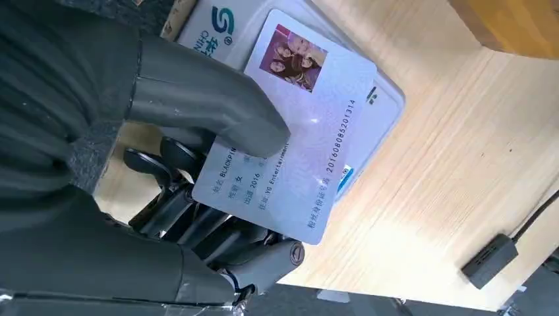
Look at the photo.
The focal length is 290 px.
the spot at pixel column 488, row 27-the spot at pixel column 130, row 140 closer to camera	the spot at pixel column 130, row 140
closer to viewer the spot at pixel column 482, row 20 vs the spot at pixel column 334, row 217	the spot at pixel column 482, row 20
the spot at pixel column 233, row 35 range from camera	5.1 inches
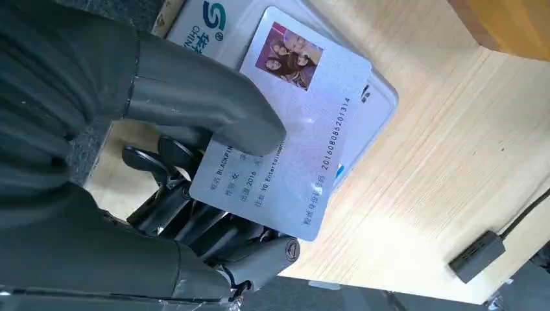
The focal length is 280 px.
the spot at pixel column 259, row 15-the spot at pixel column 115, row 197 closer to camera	the spot at pixel column 259, row 15
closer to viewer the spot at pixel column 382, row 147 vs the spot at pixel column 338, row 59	the spot at pixel column 338, row 59
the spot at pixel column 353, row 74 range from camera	5.5 inches
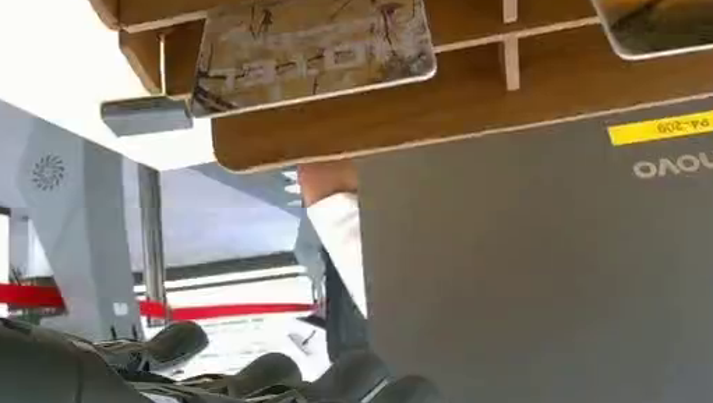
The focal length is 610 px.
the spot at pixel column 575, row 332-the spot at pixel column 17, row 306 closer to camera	the spot at pixel column 575, row 332
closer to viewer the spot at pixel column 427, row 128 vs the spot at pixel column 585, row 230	the spot at pixel column 427, row 128
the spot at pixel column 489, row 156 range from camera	14.4 inches
